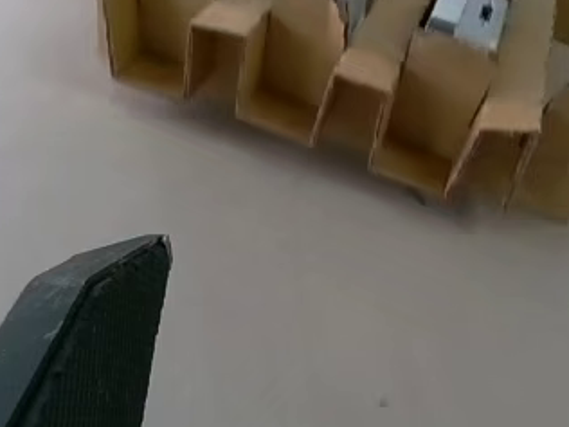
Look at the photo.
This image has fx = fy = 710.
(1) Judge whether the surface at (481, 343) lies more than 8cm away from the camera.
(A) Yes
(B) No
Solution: A
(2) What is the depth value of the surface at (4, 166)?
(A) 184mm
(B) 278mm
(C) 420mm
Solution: A
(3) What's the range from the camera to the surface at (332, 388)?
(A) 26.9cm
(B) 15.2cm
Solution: B
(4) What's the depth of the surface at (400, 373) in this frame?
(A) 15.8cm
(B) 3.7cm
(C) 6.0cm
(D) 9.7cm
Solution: A
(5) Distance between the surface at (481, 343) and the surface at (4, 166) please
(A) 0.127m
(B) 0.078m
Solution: A
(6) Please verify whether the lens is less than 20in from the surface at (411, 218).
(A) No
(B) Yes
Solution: B
